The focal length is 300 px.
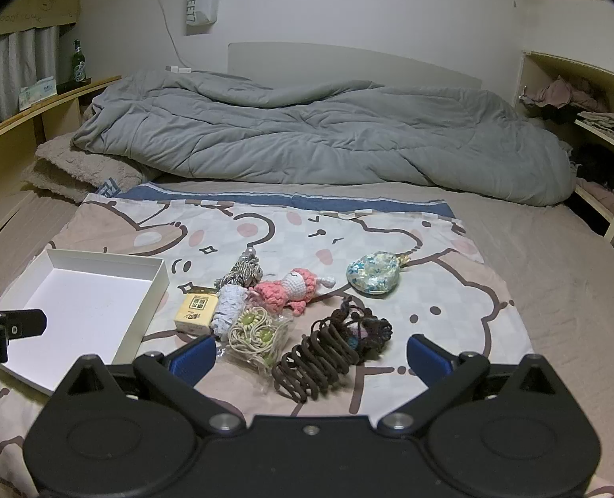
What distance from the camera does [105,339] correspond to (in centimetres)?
35.3

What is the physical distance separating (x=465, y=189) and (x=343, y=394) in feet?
2.537

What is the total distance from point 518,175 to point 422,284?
2.301 feet

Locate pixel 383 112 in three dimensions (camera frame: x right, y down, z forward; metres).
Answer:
(0.273, -0.498, 0.968)

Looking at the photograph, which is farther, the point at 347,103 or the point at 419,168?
the point at 347,103

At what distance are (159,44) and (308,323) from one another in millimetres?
1377

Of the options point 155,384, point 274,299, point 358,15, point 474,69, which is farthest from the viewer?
point 474,69

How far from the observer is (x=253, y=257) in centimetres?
49.4

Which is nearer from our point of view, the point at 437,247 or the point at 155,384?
the point at 155,384

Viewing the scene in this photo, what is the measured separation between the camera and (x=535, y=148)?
0.823m

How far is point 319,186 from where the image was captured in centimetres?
80.0

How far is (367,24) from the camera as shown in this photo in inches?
38.47

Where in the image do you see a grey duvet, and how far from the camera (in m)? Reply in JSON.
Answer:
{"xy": [307, 135], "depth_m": 0.842}

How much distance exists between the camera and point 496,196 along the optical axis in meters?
0.824

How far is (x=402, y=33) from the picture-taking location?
990 millimetres

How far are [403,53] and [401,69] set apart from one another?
0.086 m

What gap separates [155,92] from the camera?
0.854 m

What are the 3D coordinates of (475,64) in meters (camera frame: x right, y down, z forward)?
(0.788, -0.895, 1.031)
